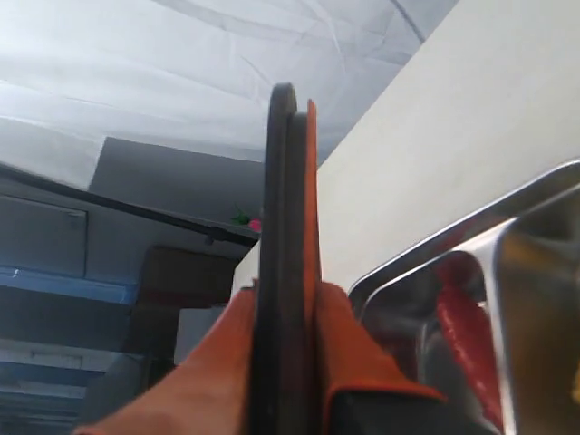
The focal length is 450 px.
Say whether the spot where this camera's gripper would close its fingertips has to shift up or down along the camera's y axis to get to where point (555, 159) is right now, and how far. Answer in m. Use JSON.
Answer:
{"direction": "up", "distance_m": 0.054}

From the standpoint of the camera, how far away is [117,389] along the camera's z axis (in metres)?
1.976

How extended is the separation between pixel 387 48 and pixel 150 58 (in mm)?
320

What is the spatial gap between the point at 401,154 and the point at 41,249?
202.5 cm

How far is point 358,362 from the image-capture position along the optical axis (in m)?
0.080

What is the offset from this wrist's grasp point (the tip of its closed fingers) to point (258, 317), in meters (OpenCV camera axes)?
(-0.005, -0.008, -0.032)

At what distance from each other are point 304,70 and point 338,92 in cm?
6.6

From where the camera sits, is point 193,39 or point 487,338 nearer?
point 487,338

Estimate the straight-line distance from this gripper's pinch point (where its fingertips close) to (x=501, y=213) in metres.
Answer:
0.138

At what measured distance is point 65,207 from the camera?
1.721 m

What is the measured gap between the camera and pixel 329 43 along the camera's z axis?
0.574 m

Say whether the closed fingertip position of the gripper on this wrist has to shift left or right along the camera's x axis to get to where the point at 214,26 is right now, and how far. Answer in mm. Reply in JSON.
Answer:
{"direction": "left", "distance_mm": 93}

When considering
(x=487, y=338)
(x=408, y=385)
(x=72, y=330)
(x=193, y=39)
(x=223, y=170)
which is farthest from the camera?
(x=72, y=330)

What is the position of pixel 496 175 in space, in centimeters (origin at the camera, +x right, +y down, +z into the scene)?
(13.9, -1.6, 30.1)

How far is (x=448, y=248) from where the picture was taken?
0.243 meters

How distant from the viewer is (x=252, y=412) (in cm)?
8.2

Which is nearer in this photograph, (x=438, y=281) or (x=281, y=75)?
(x=438, y=281)

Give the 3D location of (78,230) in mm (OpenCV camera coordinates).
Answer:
(-872, 133, 1867)

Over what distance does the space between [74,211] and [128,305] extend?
34.06 inches

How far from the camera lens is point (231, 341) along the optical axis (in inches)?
3.39

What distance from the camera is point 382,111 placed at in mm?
502

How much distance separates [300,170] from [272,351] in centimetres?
4.0

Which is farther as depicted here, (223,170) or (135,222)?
(135,222)

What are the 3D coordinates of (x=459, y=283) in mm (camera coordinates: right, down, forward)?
(104, 51, 273)

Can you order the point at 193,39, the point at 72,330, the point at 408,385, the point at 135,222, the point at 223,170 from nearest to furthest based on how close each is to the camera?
the point at 408,385
the point at 193,39
the point at 223,170
the point at 135,222
the point at 72,330

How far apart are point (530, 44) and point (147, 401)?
1.070 ft

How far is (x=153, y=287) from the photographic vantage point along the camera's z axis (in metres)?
1.921
